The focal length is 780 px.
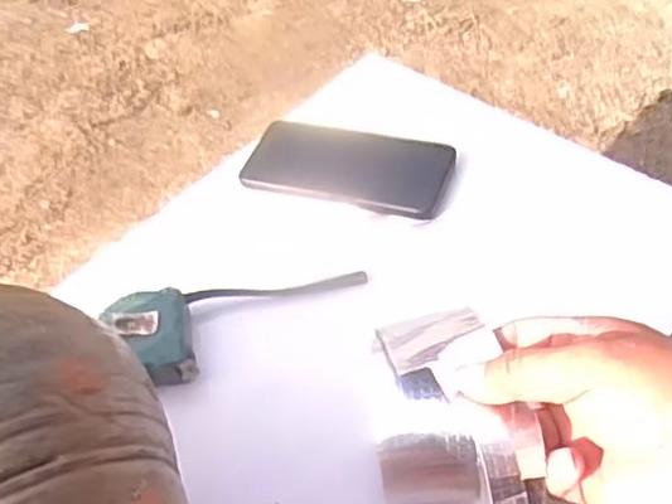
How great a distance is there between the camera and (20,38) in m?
1.48

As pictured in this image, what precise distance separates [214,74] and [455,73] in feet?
1.35

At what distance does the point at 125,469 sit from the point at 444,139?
0.41m

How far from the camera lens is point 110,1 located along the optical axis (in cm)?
153.0

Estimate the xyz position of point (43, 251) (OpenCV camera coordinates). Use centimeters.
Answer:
(-41.2, -0.1, 111.7)

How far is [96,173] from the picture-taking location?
1217 millimetres

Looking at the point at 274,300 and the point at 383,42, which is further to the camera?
the point at 383,42

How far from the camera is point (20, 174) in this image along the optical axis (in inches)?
48.43

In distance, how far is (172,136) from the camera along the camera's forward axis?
126.3 centimetres

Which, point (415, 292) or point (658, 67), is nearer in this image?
point (415, 292)

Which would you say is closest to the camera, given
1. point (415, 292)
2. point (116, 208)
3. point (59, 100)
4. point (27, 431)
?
point (27, 431)

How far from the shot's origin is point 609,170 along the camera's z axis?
0.60 m

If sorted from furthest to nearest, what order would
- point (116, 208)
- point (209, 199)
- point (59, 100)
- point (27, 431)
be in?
point (59, 100) → point (116, 208) → point (209, 199) → point (27, 431)

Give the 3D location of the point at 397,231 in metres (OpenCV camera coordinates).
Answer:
(0.046, -0.016, 0.586)

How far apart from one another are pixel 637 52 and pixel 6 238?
101.3 centimetres

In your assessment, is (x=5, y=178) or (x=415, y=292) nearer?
(x=415, y=292)

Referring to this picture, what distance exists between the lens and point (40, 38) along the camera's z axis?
146.4 cm

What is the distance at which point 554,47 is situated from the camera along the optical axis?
4.226ft

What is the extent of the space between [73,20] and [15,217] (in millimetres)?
500

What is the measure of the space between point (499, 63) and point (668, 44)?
27.2 cm

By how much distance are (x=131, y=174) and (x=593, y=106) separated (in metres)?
0.71

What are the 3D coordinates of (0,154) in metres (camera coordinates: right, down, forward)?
(-0.534, -0.156, 1.263)

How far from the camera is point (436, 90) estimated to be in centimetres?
69.3
